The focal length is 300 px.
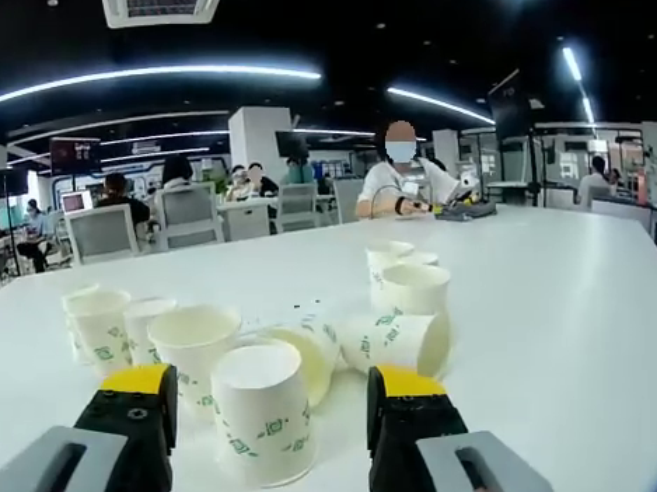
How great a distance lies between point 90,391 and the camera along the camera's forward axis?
195 mm

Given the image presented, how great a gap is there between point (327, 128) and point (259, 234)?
3.39 meters

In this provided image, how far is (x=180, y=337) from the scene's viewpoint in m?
0.18

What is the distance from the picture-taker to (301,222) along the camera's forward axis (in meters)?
3.03

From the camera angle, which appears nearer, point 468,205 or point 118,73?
point 468,205

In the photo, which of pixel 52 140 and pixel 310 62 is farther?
pixel 310 62

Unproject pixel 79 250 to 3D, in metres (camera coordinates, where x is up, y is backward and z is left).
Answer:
(-0.041, -1.376, 1.543)

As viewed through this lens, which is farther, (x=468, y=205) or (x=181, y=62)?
(x=181, y=62)

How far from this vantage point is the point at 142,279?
554 millimetres

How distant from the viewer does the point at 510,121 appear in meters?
1.51

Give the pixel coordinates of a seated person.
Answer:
(397, 181)

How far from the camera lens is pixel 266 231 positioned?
2858mm

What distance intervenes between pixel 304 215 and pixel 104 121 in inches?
159.34

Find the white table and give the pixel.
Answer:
[563,318]

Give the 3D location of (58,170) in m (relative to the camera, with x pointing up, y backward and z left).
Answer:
(0.650, -1.694, 2.287)

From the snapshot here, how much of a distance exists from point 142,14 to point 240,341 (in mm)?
2742

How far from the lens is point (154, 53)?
2.48 m

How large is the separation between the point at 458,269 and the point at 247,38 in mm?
3409

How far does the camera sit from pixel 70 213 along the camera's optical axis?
129.8 cm
